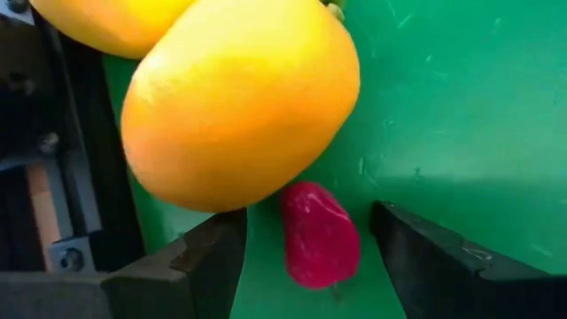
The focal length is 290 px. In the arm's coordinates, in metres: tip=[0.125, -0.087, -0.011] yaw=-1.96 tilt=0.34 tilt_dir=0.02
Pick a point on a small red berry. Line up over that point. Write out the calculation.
Small red berry: at (319, 236)
Going straight down, the gripper lands at: (312, 212)
Offset right in the picture ≈ 0.002 m
Offset up in the picture ≈ -0.003 m
Picture right, in the arm's axes = (cos(yaw), sin(yaw)) = (cos(-1.96), sin(-1.96)) = (-0.379, -0.925)
Picture up, in the arm's axes = (-sin(yaw), cos(yaw)) = (0.925, -0.379)
Move = offset right × picture right + offset up × picture up = 0.002 × (-0.379, -0.925) + (-0.003) × (0.925, -0.379) = (-0.004, -0.001) m
Target = tip + move = (0.125, -0.087) + (-0.004, -0.001) = (0.121, -0.088) m
Distance to move = √((-0.004)² + (-0.001)²) = 0.004 m
Lined up already (within 0.02 m)? 0.004 < 0.02, so yes
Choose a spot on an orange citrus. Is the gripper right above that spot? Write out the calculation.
Orange citrus: at (239, 97)
Going straight down, the gripper lands at: (312, 212)
Offset right in the picture ≈ -0.013 m
Offset up in the picture ≈ 0.035 m
Picture right, in the arm's axes = (cos(yaw), sin(yaw)) = (cos(-1.96), sin(-1.96)) = (-0.379, -0.925)
Picture up, in the arm's axes = (-sin(yaw), cos(yaw)) = (0.925, -0.379)
Move = offset right × picture right + offset up × picture up = -0.013 × (-0.379, -0.925) + 0.035 × (0.925, -0.379) = (0.037, -0.001) m
Target = tip + move = (0.125, -0.087) + (0.037, -0.001) = (0.162, -0.088) m
Distance to move = √(0.037² + (-0.001)²) = 0.037 m
Lined up (within 0.02 m)? 0.037 ≥ 0.02, so no
